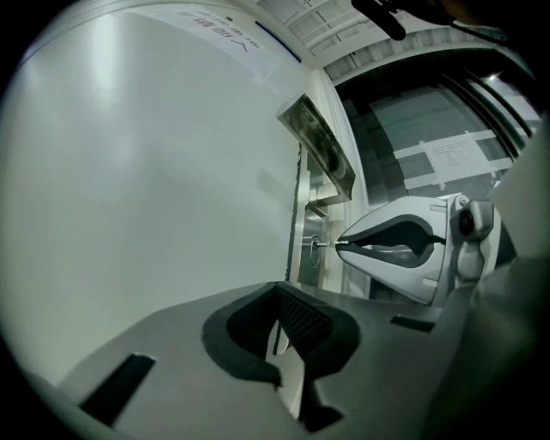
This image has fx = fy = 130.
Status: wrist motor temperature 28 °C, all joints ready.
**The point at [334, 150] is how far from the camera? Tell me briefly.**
Estimated at 0.097m.

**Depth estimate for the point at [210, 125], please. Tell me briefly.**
Maybe 0.093m.

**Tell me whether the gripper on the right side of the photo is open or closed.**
It is closed, with its fingertips together at the tip.

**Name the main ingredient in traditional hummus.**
chickpeas

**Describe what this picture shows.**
A fisheye view shows a grey gripper with black jaws in the foreground, a second gripper at the right reaching toward metal fittings, and a large pale surface on the left.

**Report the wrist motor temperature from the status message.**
The wrist motor temperature is 28 °C.

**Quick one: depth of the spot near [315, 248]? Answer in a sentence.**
The camera is 0.155m from the spot near [315, 248].

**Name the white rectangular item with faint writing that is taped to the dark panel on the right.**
a sheet of paper

